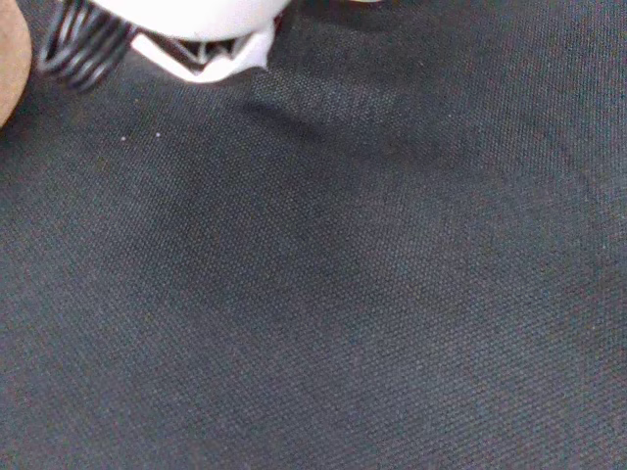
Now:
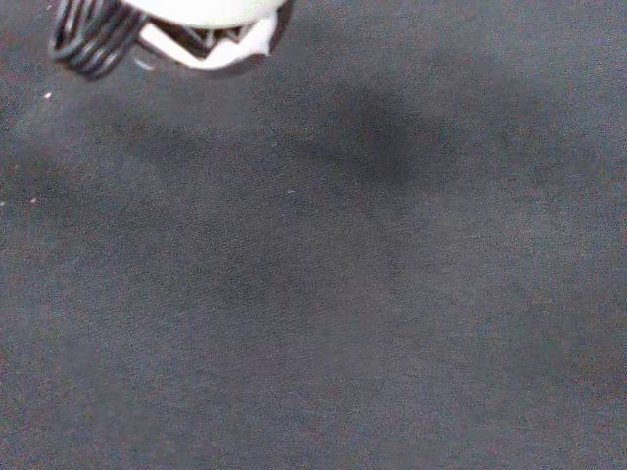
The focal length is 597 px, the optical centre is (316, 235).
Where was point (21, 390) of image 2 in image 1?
[162, 344]
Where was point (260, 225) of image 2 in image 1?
[417, 156]
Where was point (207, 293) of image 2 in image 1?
[364, 233]
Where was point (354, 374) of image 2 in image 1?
[556, 327]
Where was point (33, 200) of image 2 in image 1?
[158, 134]
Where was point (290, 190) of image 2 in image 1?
[448, 115]
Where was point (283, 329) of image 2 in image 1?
[460, 274]
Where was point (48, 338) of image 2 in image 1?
[188, 285]
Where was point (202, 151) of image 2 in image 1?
[340, 75]
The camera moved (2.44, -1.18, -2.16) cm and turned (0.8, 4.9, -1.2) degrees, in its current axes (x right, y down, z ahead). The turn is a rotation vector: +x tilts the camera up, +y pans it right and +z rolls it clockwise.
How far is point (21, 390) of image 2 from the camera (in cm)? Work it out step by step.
Match in image 1: (162, 344)
Lens distortion: small
With the camera's turn undone = (162, 344) rotated by (-0.8, -4.9, 1.2) degrees = (103, 352)
Disparity in x = 103 - 21 = 82 px
Pixels from centre = 103 - 316 = -213 px
Depth = (focal length * move right - pixels from centre * move ahead) / disparity = (597 * 2.44 - (-213) * (-2.16)) / 82 = (1456.68 - 460.08) / 82 = 996.6 / 82 = 12.2 cm
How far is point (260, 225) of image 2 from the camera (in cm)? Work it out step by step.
Match in image 1: (417, 156)
Lens distortion: small
With the camera's turn undone = (417, 156) rotated by (-0.8, -4.9, 1.2) degrees = (367, 167)
Disparity in x = 367 - 260 = 107 px
Pixels from centre = 367 - 316 = 51 px
Depth = (focal length * move right - pixels from centre * move ahead) / disparity = (597 * 2.44 - 51 * (-2.16)) / 107 = (1456.68 - (-110.16)) / 107 = 1566.84 / 107 = 14.6 cm
